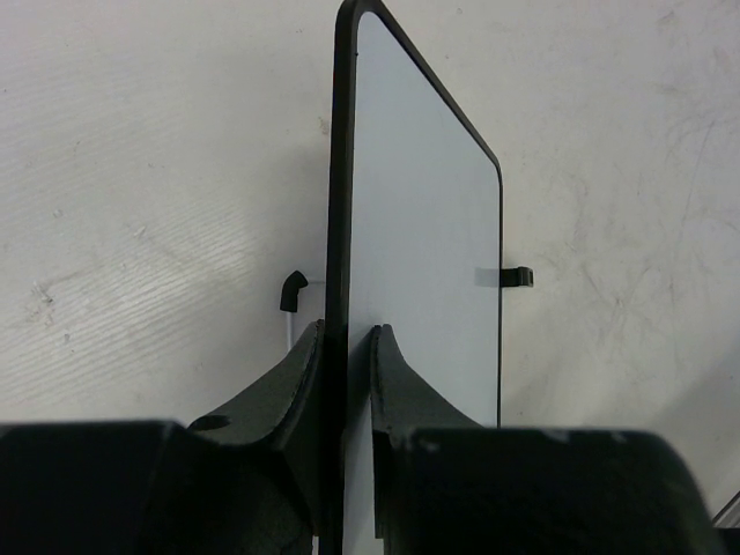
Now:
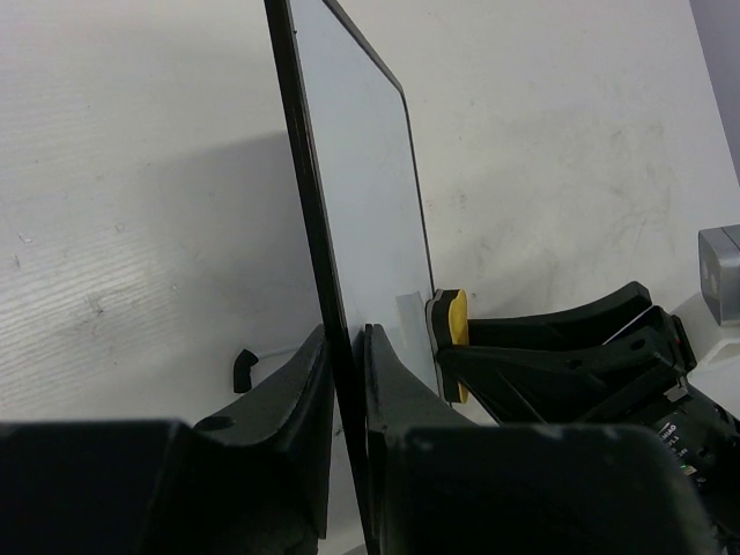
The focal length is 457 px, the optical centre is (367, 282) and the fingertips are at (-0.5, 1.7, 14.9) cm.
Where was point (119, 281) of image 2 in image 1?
[64, 269]
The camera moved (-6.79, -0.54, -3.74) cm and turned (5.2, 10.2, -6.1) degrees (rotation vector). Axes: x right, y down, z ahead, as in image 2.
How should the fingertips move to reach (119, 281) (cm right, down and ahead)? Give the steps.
Same point in image 1: (64, 269)
Lens distortion: small
With the camera's turn undone = (64, 269) rotated by (-5.2, -10.2, 6.1) degrees = (-68, 270)
Shift in x = -68 - 119 = -187 px
Pixels from centre = -68 - 367 = -435 px
Depth = (focal length * move right - pixels from centre * move ahead) / shift = (457 * (-6.79) - (-435) * (-3.74)) / (-187) = (-3103.03 - 1626.9) / (-187) = -4729.93 / (-187) = 25.3 cm
Right of the camera ≈ -13.9 cm
Down from the camera ≈ -0.1 cm
From the fingertips = (right, down, depth) - fingertips = (-13.9, -0.1, 25.3) - (-0.5, 1.7, 14.9) = (-13.4, -1.8, 10.4) cm
Between the fingers? no
